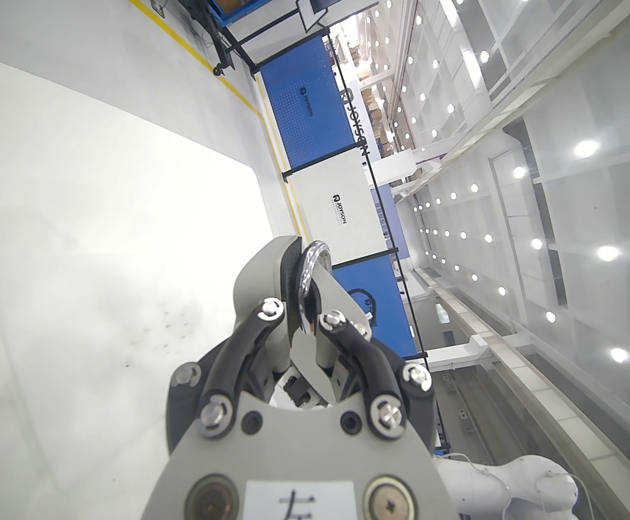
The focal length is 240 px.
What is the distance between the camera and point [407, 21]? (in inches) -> 229.6 in
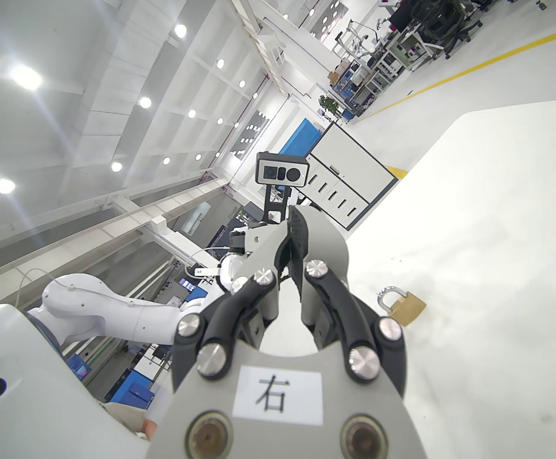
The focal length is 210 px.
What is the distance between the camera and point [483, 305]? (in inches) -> 8.1 in
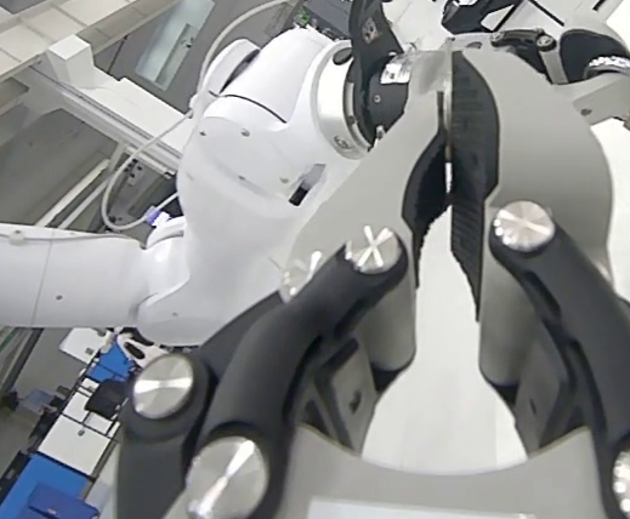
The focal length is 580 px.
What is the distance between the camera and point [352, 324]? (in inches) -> 3.9 in
